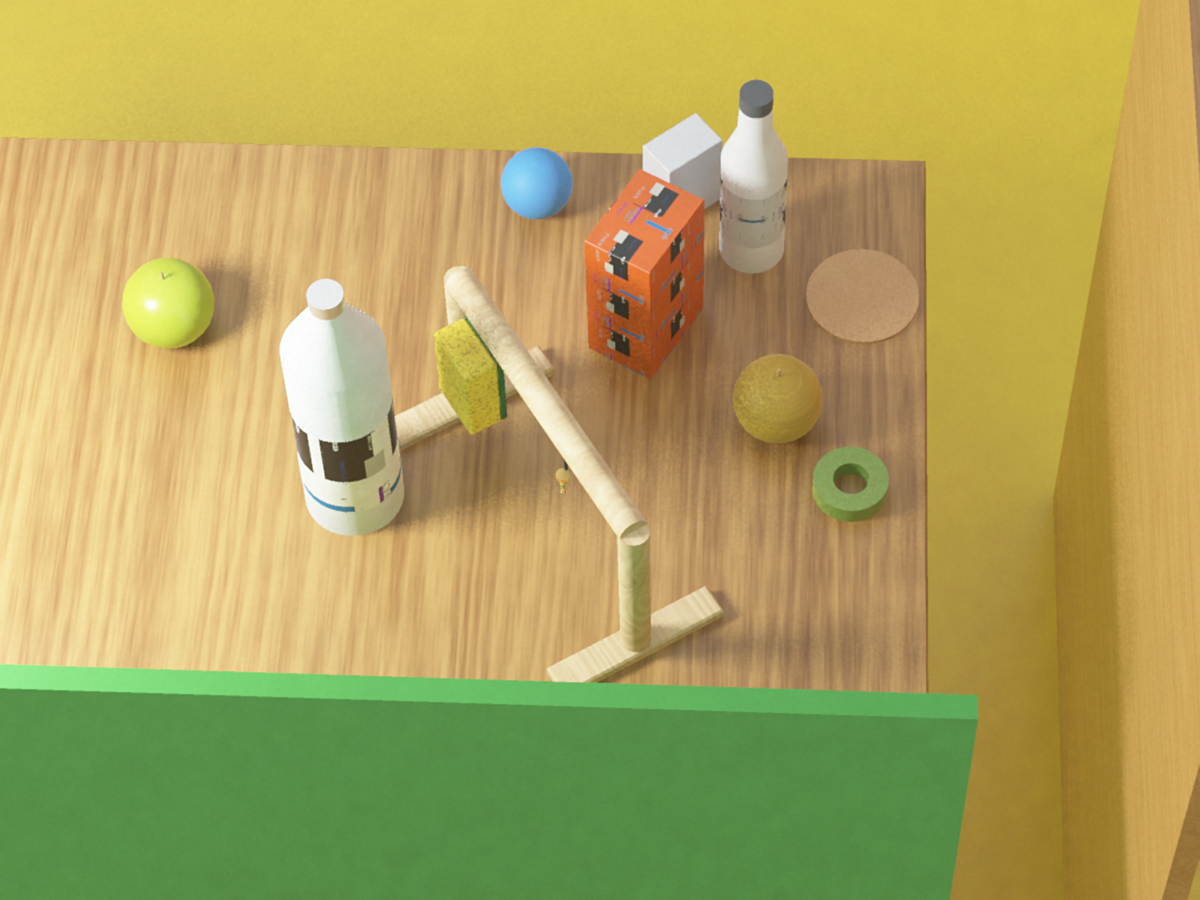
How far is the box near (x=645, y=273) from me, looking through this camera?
Approximately 9.9 feet.
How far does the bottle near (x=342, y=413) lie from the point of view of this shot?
Approximately 9.5 feet.
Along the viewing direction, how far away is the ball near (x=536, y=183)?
Approximately 10.5 feet.
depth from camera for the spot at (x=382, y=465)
Approximately 9.8 feet.
